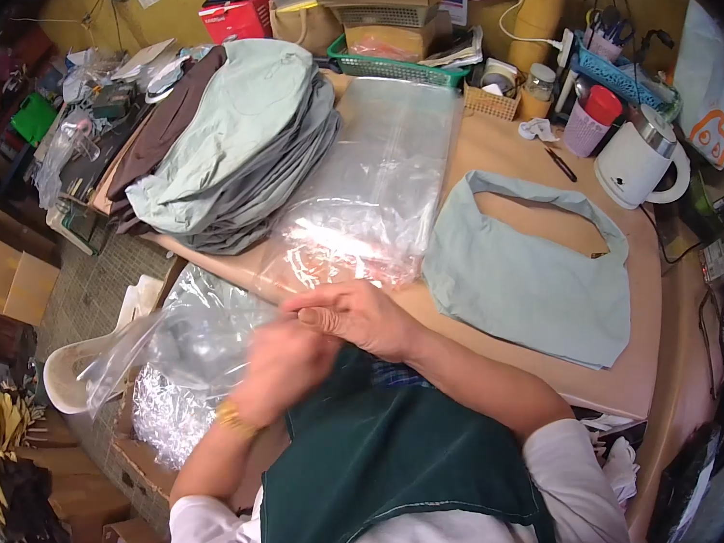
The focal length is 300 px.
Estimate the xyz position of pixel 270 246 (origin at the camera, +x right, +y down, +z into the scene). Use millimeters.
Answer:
(-149, -41, 471)

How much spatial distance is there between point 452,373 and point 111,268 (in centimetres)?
207.4

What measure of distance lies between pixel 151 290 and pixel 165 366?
0.453m

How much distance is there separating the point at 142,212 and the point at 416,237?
18.76 inches

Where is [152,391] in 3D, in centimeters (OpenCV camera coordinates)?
(-52.0, 30.0, 56.1)

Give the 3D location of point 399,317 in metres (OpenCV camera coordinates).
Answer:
(0.034, 0.041, 0.263)

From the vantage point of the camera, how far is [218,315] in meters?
0.643

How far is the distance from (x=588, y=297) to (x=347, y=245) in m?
0.410

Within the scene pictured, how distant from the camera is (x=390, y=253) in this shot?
1.491 ft

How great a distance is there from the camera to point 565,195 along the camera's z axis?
1.414ft

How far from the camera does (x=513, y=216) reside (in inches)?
19.35

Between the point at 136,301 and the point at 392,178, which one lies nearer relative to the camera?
the point at 392,178

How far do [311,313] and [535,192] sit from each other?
431mm

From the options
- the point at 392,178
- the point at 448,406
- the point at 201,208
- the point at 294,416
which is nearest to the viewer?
the point at 448,406

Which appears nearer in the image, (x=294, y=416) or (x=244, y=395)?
(x=244, y=395)

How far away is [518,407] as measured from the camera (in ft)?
0.876

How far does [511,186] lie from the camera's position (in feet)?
1.464

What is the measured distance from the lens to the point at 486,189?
482mm

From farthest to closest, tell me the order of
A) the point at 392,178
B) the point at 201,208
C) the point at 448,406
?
the point at 392,178
the point at 201,208
the point at 448,406

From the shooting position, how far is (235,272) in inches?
18.88

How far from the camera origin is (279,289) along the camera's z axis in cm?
45.8

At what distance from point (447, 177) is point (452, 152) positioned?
6.8 cm
